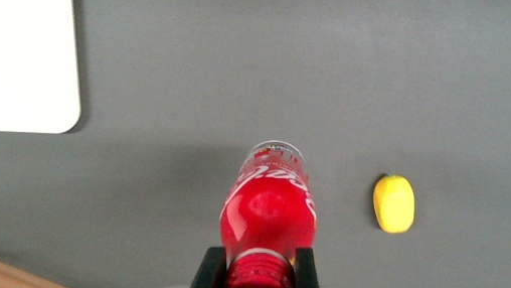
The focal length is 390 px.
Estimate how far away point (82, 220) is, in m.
0.555
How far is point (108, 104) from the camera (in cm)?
51.6
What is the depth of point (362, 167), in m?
0.533
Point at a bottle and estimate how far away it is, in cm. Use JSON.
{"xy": [269, 219], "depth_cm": 17.7}
